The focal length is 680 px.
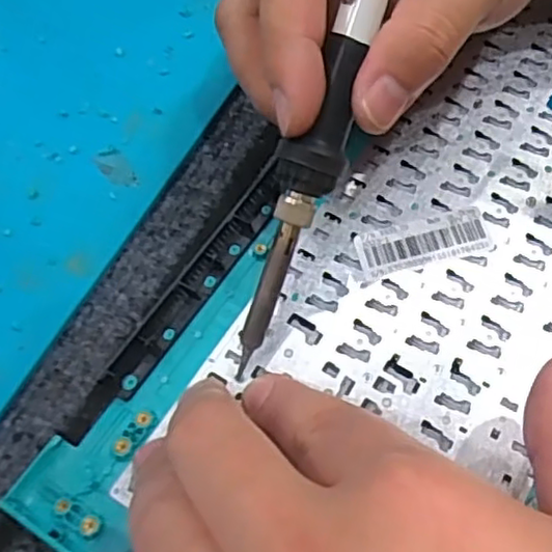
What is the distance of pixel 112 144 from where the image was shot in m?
0.280

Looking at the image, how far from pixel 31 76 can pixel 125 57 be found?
0.039 meters

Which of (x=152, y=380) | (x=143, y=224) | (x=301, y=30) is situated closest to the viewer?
(x=301, y=30)

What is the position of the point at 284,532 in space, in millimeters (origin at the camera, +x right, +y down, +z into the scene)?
(2, 49, 138)

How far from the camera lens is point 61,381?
0.244m

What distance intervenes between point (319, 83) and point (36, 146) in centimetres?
13.6

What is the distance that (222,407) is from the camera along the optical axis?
0.566 feet

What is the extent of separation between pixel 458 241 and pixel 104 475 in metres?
0.141

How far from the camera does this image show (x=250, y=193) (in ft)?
0.842

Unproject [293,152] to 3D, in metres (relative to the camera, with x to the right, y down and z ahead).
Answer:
(0.005, -0.038, 0.207)

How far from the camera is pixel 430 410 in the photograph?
0.724 feet

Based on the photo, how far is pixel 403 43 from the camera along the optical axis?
0.643ft

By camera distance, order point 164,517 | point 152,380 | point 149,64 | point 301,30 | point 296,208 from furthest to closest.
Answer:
point 149,64
point 152,380
point 296,208
point 301,30
point 164,517

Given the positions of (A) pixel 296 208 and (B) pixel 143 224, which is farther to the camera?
(B) pixel 143 224

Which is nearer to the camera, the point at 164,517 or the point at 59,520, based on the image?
the point at 164,517

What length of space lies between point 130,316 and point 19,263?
46 mm

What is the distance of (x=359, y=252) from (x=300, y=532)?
12.8 centimetres

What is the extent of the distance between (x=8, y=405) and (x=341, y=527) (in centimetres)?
14.7

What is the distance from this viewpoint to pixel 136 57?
29.9cm

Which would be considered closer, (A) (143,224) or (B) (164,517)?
(B) (164,517)

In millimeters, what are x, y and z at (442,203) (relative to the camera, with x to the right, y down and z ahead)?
(64, -28, 252)

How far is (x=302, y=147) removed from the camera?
206 millimetres

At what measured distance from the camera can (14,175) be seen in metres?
0.278
